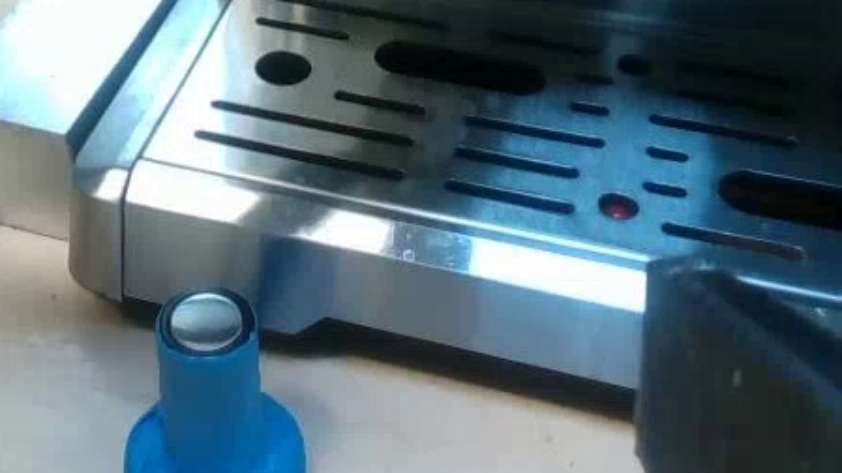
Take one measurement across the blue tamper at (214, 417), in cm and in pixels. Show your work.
Physical span ≈ 4.3 cm
Endpoints: (141, 417), (293, 417)
Span in the image = 293 - 141 = 152 px
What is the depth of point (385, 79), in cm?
37.6
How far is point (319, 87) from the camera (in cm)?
37.3
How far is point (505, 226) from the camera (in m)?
0.324
